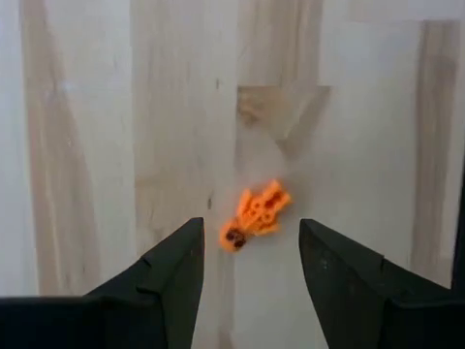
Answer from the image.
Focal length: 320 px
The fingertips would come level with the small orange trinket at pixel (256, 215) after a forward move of 1.8 cm.
